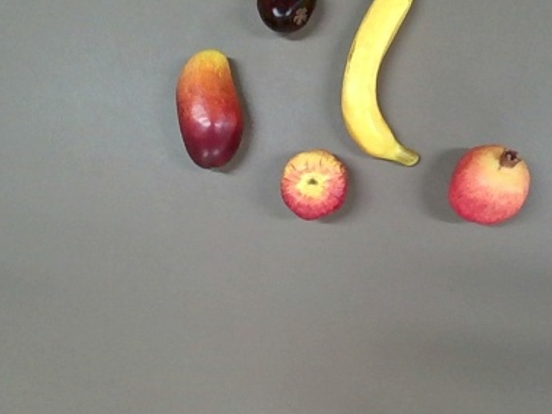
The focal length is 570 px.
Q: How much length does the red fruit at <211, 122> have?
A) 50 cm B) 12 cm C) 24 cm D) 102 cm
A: B
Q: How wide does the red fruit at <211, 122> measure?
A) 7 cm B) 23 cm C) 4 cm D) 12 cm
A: A
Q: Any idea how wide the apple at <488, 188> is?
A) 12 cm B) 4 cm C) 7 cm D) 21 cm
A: C
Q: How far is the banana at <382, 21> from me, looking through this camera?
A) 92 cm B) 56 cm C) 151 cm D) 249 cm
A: B
